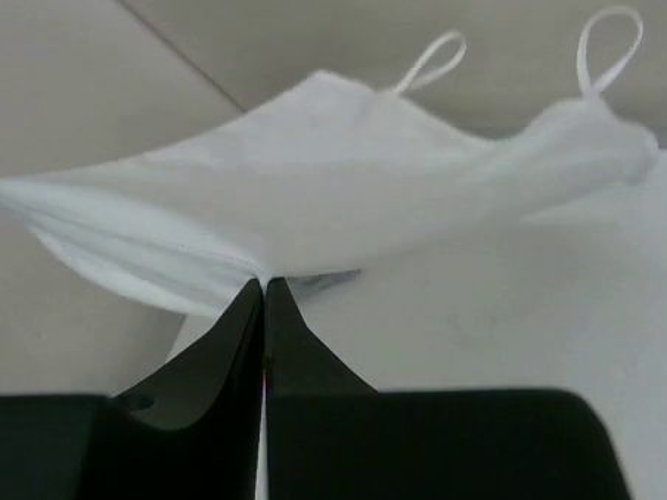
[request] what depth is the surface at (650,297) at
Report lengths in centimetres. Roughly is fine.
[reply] 51 centimetres
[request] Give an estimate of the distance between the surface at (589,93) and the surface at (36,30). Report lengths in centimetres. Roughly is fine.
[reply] 66 centimetres
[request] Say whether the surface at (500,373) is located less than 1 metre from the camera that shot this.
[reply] Yes
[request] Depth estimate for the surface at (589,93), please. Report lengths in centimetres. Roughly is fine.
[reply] 56 centimetres
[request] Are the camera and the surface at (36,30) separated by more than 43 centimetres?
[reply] Yes
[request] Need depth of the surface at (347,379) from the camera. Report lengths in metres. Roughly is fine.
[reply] 0.09 metres
